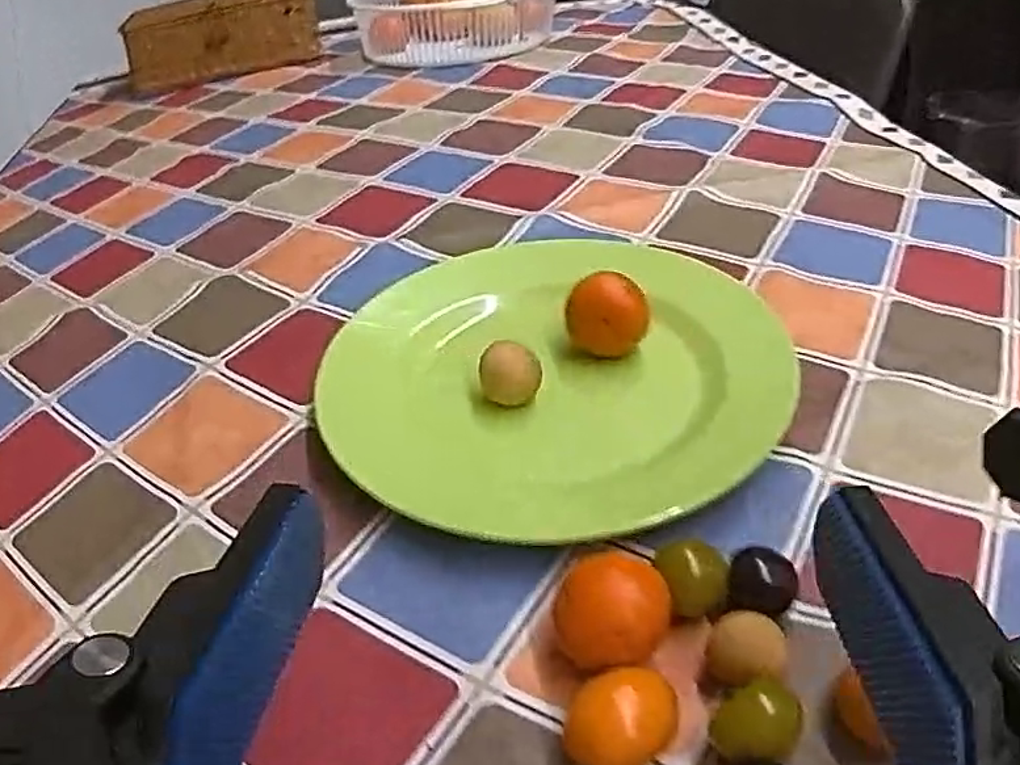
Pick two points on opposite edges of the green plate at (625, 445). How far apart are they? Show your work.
Real size: about 21.4 cm
Edges: (315, 392), (797, 392)
Apparent size = 797 - 315 = 482 px
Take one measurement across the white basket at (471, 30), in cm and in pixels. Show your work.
Real size: about 22.8 cm
Edges: (357, 24), (553, 6)
Apparent size = sqrt((553 - 357)^2 + (24 - 6)^2) = 197 px
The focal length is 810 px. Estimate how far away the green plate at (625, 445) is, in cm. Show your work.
Depth = focal length * real size / apparent size = 810 * 21.4 / 482 = 36.0 cm
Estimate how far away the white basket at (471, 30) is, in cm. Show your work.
Depth = focal length * real size / apparent size = 810 * 22.8 / 197 = 93.7 cm
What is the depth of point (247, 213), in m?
0.570
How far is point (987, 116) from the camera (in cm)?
205.6
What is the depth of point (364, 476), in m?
0.305
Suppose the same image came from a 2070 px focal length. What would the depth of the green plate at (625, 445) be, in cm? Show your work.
Depth = focal length * real size / apparent size = 2070 * 21.4 / 482 = 91.9 cm
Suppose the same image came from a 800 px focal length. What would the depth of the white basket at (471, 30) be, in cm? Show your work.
Depth = focal length * real size / apparent size = 800 * 22.8 / 197 = 92.6 cm
